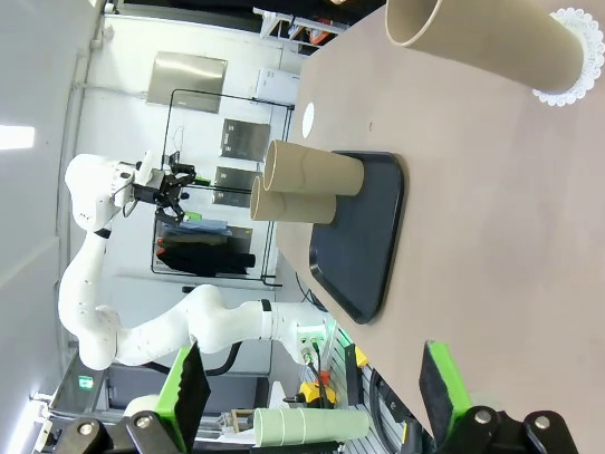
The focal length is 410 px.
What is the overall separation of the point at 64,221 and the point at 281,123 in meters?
2.642

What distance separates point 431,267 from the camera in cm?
46.7

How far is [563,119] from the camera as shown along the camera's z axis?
28.8cm

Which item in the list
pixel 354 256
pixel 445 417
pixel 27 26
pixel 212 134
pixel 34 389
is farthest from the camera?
pixel 212 134

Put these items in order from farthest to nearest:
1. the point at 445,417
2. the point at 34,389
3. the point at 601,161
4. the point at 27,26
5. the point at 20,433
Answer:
the point at 34,389 > the point at 20,433 > the point at 27,26 > the point at 601,161 > the point at 445,417

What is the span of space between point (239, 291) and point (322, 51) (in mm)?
3793

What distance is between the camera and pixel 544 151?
31.0 cm

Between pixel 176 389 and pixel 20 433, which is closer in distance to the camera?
pixel 176 389

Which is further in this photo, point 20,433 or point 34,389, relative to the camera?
point 34,389

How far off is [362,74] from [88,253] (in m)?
0.734

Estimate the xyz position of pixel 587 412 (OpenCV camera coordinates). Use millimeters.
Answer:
(216, 138, 229)

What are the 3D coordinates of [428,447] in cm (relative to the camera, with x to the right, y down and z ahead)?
(21.8, 38.4, 60.9)

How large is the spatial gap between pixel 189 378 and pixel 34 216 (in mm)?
3775

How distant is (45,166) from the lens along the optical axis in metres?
3.209

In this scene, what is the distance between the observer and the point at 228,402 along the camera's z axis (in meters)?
4.885

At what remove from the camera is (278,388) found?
1385mm

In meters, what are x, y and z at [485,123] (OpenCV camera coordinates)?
(0.193, -0.112, 0.392)

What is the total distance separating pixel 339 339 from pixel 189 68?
3839 mm

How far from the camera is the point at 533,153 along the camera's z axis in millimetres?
323

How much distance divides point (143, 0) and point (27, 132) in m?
2.201

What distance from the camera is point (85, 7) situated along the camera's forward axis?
127.35 inches

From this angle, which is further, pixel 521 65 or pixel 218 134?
pixel 218 134

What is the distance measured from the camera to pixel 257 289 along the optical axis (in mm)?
4562
